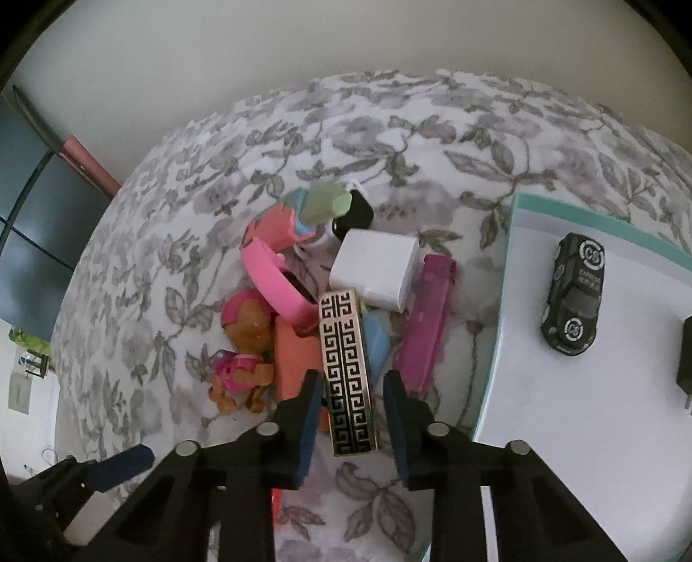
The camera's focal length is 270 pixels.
<question>Range to pixel (179, 380)?</question>
<answer>7.3 in</answer>
<question>Which of these two is further from the camera: the white charger at (376, 270), pixel (328, 153)?</question>
<answer>Pixel (328, 153)</answer>
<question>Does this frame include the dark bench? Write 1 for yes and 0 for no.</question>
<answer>0</answer>
<question>How far off is pixel (329, 115) from whoever took this picture?</question>
<answer>11.5 in</answer>
